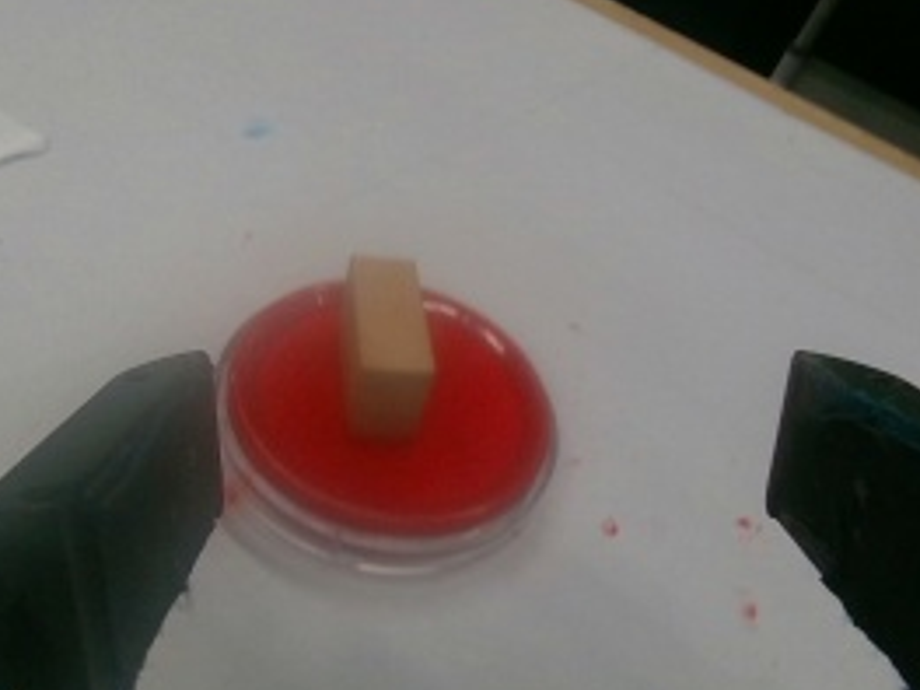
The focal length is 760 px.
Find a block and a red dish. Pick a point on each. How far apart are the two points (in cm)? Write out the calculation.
Block: pixel (386, 345), depth ≈ 15.1 cm
Red dish: pixel (386, 481), depth ≈ 15.7 cm
Difference across the image ≈ 2.8 cm
Depth difference = 15.7 − 15.1 = 0.6 cm
Straight-line distance = √(difference across the image² + depth difference²) = √(2.8² + 0.6²) = 2.9 cm
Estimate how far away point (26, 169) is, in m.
0.220
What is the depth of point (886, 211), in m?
0.353
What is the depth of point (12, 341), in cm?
17.7
